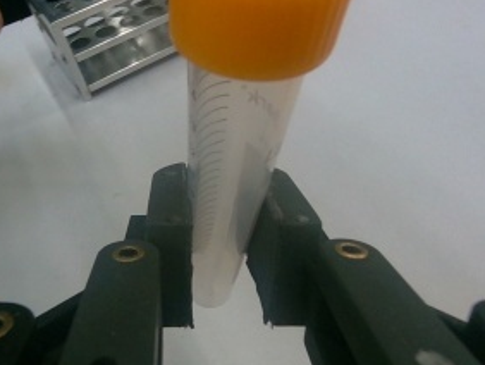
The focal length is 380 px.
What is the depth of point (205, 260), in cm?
9.5
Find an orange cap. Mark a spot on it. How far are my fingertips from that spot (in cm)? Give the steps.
Where the fingertips would meet: at (219, 221), depth ≈ 11.2 cm
Orange cap: at (255, 37), depth ≈ 4.7 cm
Ahead = object depth − fingertip depth = 4.7 − 11.2 = -6.5 cm
Right of the fingertips ≈ -0.1 cm
Down from the fingertips ≈ -2.7 cm
Distance = √(ahead² + right² + down²) = √((-6.5)² + (-0.1)² + (-2.7)²) = 7.0 cm
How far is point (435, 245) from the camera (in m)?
0.200
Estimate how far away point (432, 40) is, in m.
0.308
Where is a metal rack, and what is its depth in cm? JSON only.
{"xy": [104, 28], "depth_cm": 31.1}
